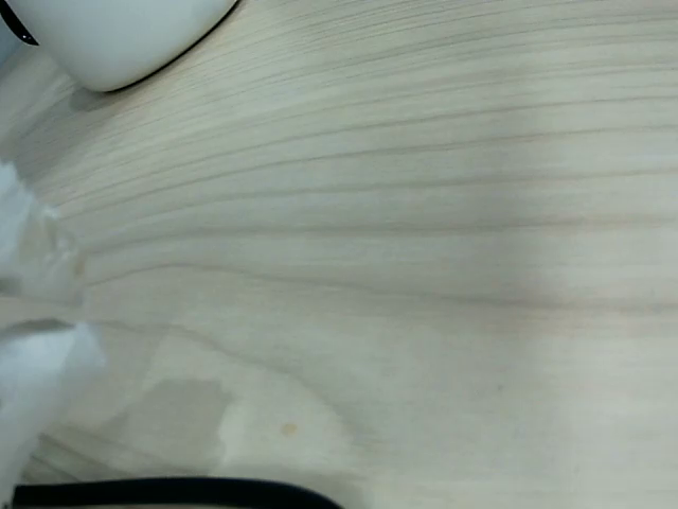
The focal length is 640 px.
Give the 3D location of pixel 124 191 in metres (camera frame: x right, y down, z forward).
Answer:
(-0.059, -0.019, 0.142)

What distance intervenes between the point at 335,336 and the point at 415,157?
3.4cm

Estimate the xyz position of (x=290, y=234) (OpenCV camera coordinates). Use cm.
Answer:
(-1.3, -0.6, 10.5)

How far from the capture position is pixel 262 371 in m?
0.090

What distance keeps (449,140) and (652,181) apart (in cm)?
3.6

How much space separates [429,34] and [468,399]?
0.084m

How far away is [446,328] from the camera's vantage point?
81 millimetres

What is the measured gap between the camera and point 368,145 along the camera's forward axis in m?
0.111

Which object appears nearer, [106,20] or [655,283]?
[655,283]

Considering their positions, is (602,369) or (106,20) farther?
(106,20)

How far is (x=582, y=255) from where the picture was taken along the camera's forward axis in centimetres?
7.9

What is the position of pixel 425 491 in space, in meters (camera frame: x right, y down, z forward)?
(0.007, 0.026, 0.068)

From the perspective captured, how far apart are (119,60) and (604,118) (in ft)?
0.449

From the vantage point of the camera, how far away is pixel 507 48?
0.112 m

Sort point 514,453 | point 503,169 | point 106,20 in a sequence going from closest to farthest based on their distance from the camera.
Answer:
point 514,453 < point 503,169 < point 106,20

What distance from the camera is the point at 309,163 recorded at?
0.115 m

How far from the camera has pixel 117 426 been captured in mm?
96

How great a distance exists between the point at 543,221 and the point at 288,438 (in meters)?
0.046

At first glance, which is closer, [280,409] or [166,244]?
[280,409]

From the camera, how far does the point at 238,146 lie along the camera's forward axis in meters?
0.130

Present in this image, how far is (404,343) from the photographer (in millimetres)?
83

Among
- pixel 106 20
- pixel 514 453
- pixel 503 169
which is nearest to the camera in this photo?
pixel 514 453
